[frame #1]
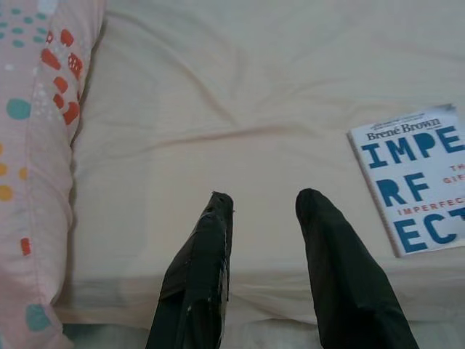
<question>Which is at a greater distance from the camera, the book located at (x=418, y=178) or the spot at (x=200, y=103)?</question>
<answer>The spot at (x=200, y=103)</answer>
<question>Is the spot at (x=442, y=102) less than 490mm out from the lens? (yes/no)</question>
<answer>Yes</answer>
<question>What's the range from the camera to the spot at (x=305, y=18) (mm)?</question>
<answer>410mm</answer>
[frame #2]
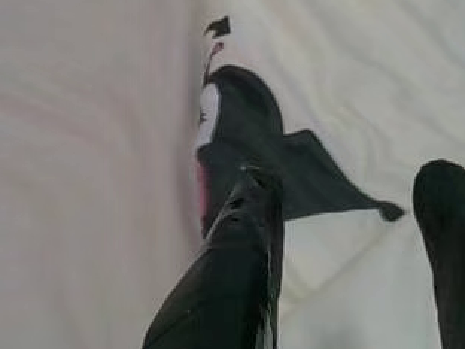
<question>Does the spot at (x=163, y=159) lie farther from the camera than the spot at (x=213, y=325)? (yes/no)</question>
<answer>Yes</answer>
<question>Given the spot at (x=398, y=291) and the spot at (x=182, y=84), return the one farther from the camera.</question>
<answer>The spot at (x=182, y=84)</answer>
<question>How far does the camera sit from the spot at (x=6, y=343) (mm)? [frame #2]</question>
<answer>254mm</answer>
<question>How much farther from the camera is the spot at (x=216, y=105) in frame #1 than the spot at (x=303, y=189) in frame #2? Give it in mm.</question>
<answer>82mm</answer>
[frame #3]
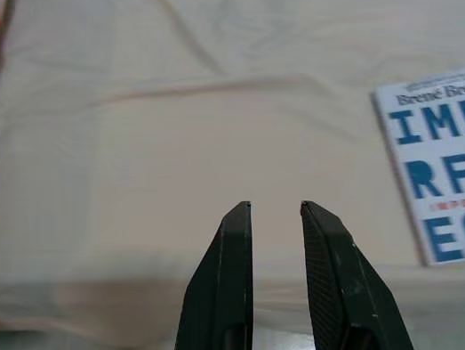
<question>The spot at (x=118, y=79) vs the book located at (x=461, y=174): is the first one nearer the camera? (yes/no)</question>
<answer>No</answer>
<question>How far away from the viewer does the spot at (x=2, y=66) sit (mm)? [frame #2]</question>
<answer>334mm</answer>
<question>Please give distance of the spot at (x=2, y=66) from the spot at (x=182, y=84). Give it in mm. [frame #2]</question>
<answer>100mm</answer>
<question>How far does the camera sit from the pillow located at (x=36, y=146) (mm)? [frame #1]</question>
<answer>236mm</answer>
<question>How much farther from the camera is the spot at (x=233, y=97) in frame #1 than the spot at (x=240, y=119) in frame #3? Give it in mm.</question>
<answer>66mm</answer>
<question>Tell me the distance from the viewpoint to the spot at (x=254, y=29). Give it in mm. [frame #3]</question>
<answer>303mm</answer>
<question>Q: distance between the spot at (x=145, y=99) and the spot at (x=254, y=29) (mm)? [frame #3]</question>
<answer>111mm</answer>
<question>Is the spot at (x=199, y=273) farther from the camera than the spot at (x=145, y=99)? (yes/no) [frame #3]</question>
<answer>No</answer>
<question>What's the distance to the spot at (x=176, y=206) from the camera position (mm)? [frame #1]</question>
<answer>270mm</answer>
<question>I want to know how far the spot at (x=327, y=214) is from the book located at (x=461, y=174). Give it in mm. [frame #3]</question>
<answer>185mm</answer>
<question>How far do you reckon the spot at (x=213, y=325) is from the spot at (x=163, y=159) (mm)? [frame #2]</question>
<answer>227mm</answer>
